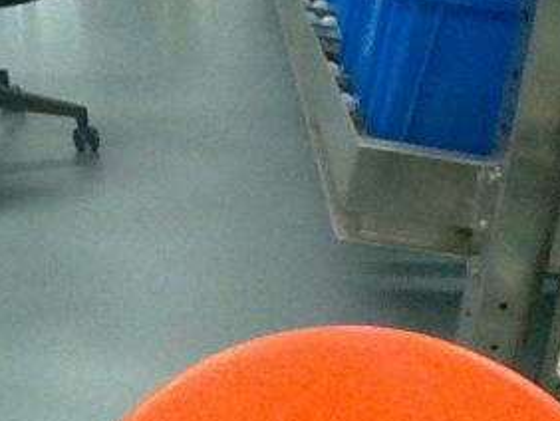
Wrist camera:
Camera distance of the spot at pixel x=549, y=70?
About 0.709 metres from the camera.
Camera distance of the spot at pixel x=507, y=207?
About 0.763 metres from the camera.
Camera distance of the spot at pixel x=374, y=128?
About 0.860 metres from the camera.
